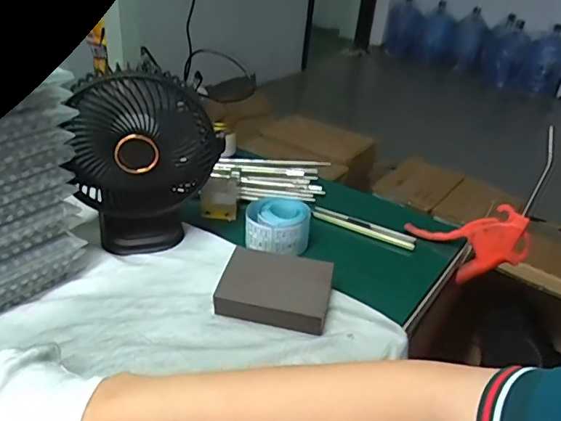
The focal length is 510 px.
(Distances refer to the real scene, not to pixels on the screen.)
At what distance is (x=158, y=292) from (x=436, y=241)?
308 mm

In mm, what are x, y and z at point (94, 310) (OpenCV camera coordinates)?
(-166, 89, 456)

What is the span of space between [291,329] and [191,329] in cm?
8.7

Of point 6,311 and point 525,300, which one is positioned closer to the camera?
point 6,311

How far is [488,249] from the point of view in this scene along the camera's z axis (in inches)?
21.07

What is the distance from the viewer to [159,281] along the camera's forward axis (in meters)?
0.49

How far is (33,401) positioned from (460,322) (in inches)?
23.39

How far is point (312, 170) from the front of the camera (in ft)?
2.31

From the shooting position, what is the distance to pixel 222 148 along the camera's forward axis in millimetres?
514

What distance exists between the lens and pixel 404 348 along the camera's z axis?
0.43 meters

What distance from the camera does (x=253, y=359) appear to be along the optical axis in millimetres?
411

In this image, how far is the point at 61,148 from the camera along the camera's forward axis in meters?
0.43

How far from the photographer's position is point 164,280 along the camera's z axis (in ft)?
1.61

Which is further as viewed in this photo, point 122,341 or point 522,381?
point 122,341

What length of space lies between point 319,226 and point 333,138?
3.078 ft

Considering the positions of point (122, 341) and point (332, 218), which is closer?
point (122, 341)

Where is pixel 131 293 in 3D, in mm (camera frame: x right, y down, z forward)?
(-139, 77, 474)

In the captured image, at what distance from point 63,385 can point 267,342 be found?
0.16 meters

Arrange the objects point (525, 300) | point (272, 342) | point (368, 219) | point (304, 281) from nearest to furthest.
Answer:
point (272, 342) < point (304, 281) < point (368, 219) < point (525, 300)

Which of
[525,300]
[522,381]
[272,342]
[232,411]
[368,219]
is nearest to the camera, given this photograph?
[522,381]

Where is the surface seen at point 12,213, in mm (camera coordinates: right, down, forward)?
(-219, 3, 418)

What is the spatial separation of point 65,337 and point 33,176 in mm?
138

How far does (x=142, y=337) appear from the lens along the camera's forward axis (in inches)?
16.97
